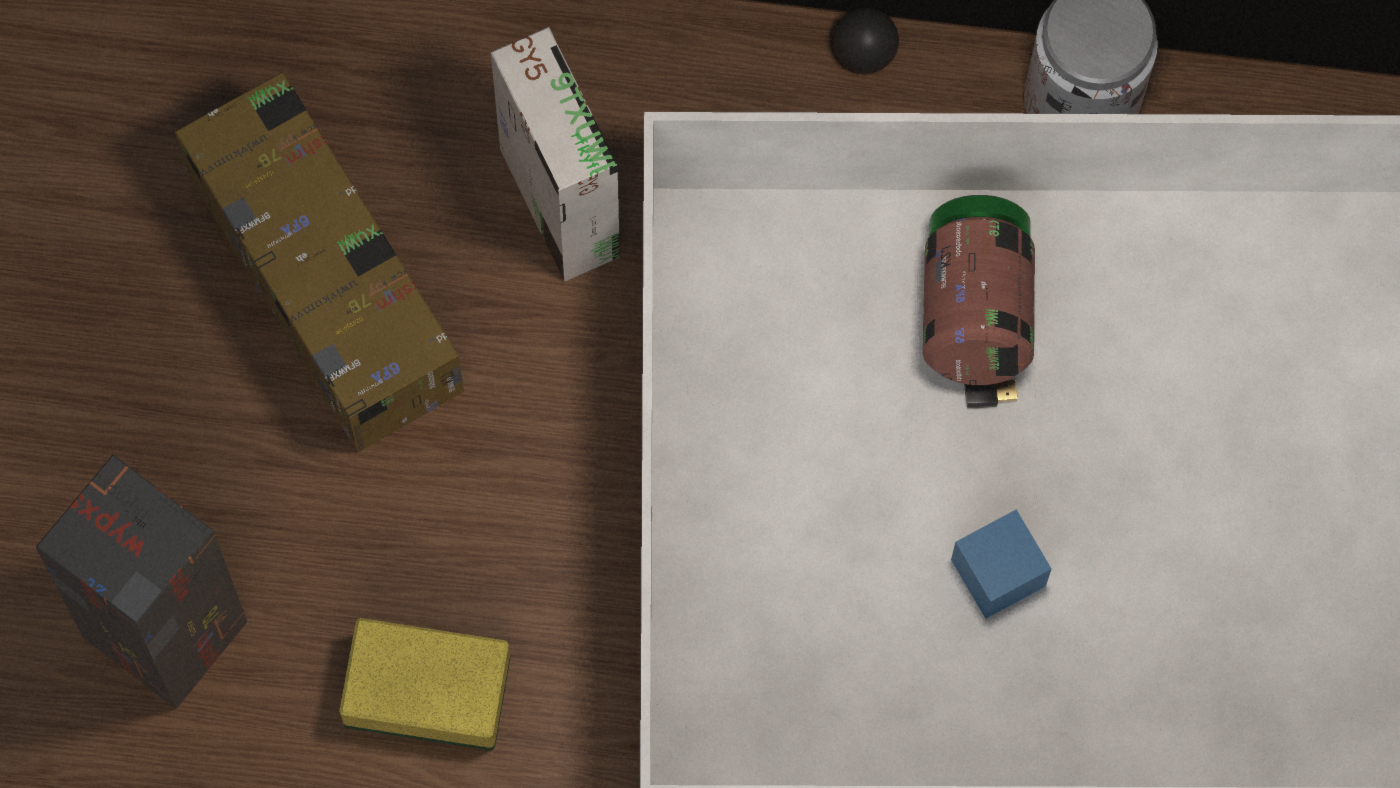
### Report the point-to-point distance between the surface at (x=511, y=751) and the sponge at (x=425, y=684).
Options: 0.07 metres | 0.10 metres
0.07 metres

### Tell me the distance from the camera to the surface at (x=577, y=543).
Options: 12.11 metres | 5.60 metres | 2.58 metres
2.58 metres

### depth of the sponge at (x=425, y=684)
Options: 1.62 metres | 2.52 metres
2.52 metres

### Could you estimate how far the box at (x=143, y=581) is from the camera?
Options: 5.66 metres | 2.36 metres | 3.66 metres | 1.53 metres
2.36 metres

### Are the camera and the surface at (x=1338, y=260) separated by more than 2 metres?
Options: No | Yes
Yes

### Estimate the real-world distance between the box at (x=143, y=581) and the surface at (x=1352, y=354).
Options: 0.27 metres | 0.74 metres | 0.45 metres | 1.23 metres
0.74 metres

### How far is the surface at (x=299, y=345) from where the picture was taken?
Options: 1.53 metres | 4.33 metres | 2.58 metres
2.58 metres

